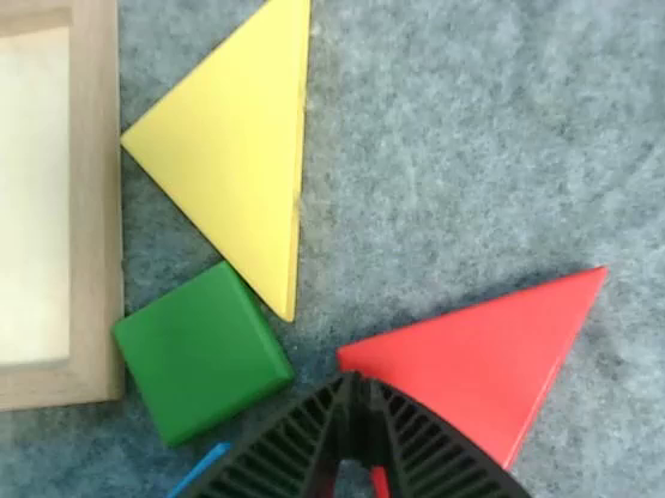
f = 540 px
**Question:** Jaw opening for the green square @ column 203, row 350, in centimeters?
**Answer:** 3.5 centimeters

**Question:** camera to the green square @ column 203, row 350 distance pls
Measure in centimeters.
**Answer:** 13.5 centimeters

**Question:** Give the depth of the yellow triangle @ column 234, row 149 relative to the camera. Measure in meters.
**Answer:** 0.142 meters

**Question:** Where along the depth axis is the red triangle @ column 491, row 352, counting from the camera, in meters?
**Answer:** 0.127 meters

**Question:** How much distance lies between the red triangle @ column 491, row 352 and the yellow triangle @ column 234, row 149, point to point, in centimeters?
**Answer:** 8.4 centimeters

